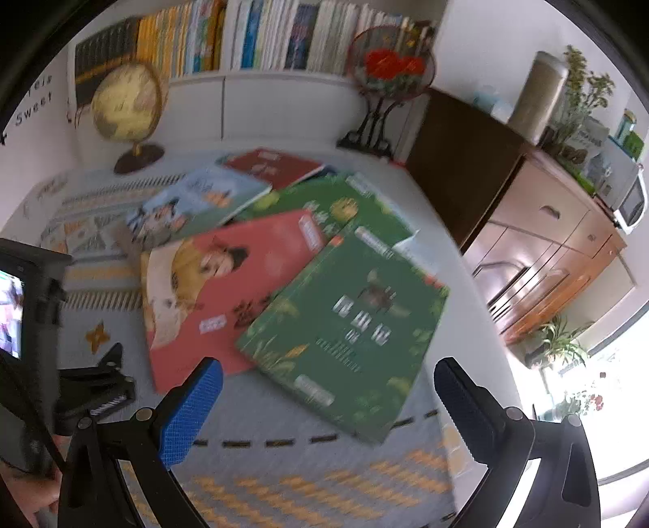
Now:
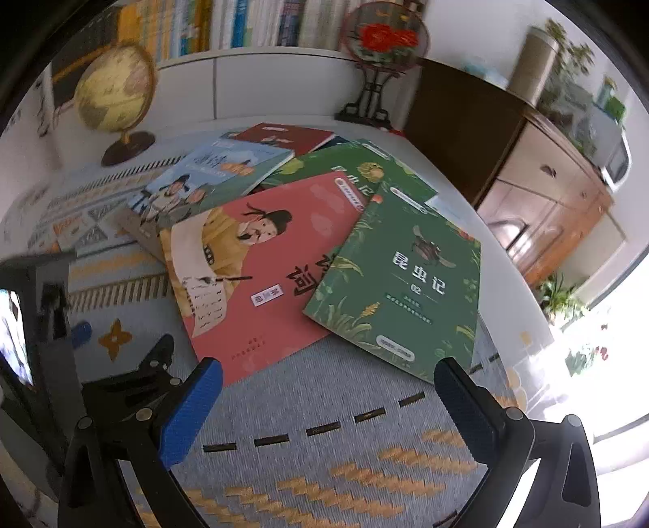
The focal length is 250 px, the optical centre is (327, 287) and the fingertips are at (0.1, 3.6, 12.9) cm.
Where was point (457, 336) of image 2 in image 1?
[387, 388]
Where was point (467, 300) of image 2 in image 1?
[411, 352]
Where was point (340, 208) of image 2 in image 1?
[295, 249]
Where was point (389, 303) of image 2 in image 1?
[317, 347]
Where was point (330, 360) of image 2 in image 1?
[255, 389]
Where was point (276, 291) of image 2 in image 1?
[220, 321]
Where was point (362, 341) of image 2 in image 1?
[281, 379]
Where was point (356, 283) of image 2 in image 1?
[289, 324]
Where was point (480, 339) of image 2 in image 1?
[418, 393]
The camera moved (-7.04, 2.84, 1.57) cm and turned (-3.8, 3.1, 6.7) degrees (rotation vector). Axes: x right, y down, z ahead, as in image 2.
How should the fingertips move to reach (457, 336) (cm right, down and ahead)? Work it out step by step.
Same point in image 1: (387, 388)
Lens distortion: too large to triangulate
Estimated depth ~ 21.9 cm
Right of the camera ~ 12.8 cm
Down from the camera ~ 4.8 cm
Offset = (right, down, depth) - fingertips = (12.8, 4.8, 21.9) - (0.1, 3.6, 12.9) = (12.7, 1.2, 9.0) cm
If I closed now, would that point be between the fingertips? no
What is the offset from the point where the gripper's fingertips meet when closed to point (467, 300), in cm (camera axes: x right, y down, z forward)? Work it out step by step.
Same point in image 1: (411, 352)
Lens distortion: too large to triangulate
Estimated depth ~ 24.5 cm
Right of the camera ~ 15.4 cm
Down from the camera ~ 1.5 cm
Offset = (right, down, depth) - fingertips = (15.4, 1.5, 24.5) - (0.1, 3.6, 12.9) = (15.3, -2.1, 11.6) cm
If I closed now, would that point be between the fingertips? no
